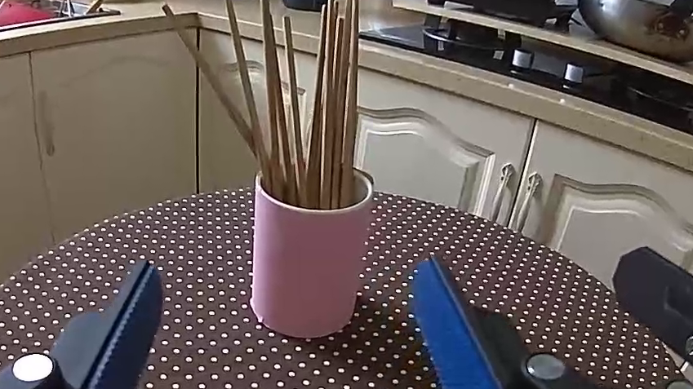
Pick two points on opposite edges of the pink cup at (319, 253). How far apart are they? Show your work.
Actual size ~ 7.9 cm
Edge pixels: (253, 251), (364, 255)
Size in the image = sqrt((364 - 253)**2 + (255 - 251)**2) = 111 px
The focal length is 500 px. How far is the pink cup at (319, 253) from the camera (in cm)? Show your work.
Depth = focal length * actual size / size in the image = 500 * 7.9 / 111 = 35.6 cm
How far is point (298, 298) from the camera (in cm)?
34.4
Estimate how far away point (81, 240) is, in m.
0.448
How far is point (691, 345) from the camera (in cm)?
8.4
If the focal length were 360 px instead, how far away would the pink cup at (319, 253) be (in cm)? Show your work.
Depth = focal length * actual size / size in the image = 360 * 7.9 / 111 = 25.6 cm
